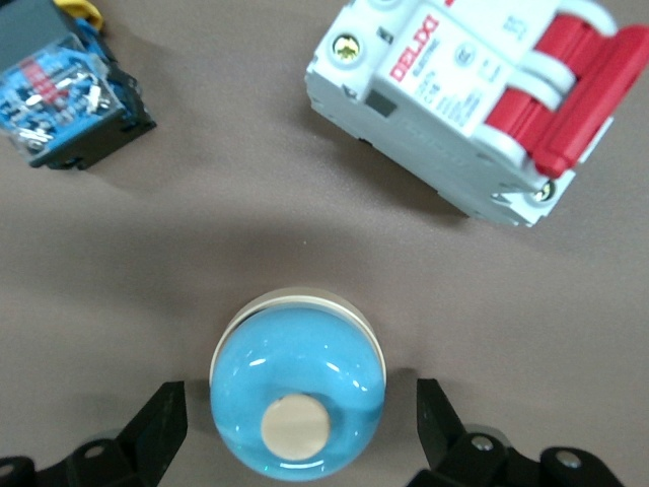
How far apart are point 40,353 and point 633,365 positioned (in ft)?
0.763

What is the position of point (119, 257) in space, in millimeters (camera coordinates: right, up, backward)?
(-76, -4, -143)

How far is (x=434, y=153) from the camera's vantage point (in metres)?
0.103

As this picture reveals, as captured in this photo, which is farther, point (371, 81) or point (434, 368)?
point (434, 368)

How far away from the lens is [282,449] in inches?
4.45

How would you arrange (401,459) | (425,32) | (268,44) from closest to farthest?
(425,32) → (268,44) → (401,459)

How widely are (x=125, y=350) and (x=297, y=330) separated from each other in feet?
0.241

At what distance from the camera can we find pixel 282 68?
0.139 meters

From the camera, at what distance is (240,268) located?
0.146m

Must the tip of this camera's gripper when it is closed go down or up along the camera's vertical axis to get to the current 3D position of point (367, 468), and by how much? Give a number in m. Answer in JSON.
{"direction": "down", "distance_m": 0.031}

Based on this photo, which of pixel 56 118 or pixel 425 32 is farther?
pixel 56 118

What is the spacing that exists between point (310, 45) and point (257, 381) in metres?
0.115

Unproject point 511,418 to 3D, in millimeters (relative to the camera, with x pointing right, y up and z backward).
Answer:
(75, -70, -158)

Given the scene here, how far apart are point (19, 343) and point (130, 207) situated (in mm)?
66

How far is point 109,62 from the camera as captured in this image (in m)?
0.118

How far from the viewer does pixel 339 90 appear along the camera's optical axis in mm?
103

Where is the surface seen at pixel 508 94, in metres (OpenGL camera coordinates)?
(0.037, 0.030, -0.079)

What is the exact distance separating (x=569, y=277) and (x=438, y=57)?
11.5 centimetres

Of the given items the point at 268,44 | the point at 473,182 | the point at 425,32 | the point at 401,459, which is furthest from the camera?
the point at 401,459

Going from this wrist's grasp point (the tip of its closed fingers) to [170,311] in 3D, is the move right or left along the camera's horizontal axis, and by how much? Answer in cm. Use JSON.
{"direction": "left", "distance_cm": 4.8}

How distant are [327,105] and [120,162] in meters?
0.078

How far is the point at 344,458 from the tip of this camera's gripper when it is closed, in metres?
0.046

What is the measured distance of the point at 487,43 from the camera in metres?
0.078

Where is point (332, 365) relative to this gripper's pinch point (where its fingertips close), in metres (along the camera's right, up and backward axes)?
(0.012, 0.024, 0.047)

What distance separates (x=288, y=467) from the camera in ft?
0.391

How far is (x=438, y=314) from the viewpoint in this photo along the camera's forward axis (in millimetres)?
151
